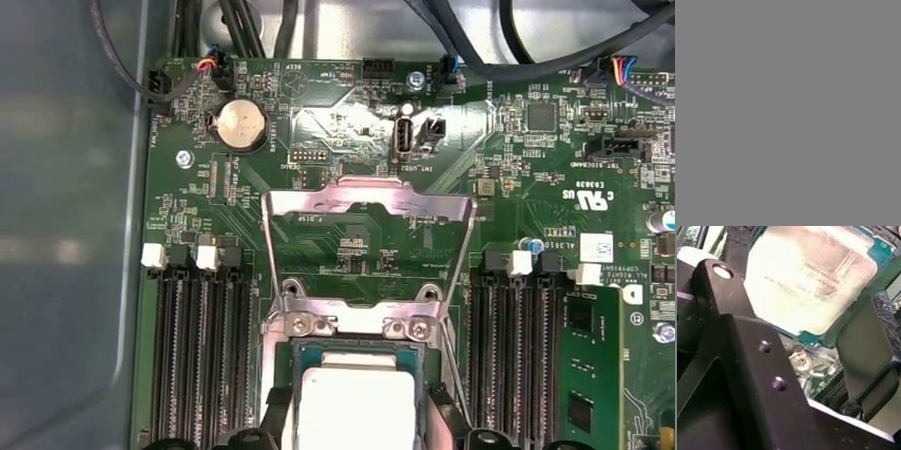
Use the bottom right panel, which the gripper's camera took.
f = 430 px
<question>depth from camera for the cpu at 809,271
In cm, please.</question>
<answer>about 15.2 cm</answer>
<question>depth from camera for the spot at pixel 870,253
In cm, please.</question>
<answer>about 15.1 cm</answer>
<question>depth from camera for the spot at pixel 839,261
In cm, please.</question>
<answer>about 15.0 cm</answer>
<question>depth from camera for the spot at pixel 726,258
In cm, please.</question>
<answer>about 12.3 cm</answer>
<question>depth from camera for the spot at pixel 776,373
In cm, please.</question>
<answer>about 8.0 cm</answer>
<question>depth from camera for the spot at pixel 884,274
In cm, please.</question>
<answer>about 16.2 cm</answer>
